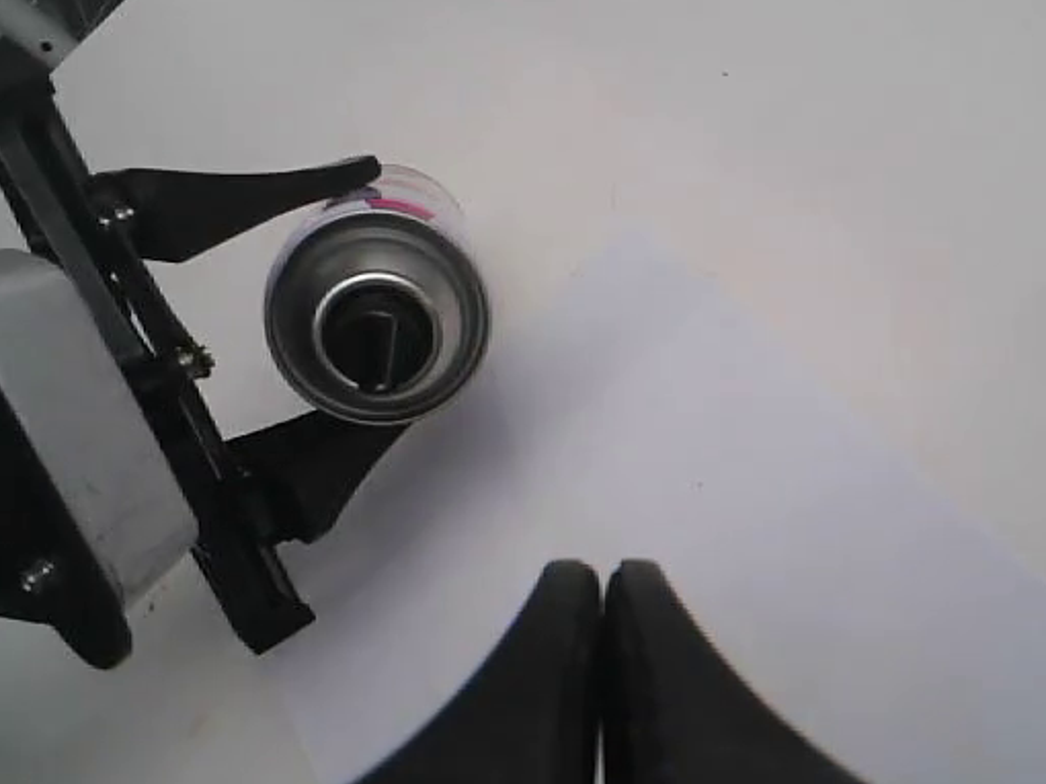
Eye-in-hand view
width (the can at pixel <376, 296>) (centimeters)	5.9
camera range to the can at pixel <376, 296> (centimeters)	25.3
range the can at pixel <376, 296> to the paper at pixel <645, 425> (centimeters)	14.9
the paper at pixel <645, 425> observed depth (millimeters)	377
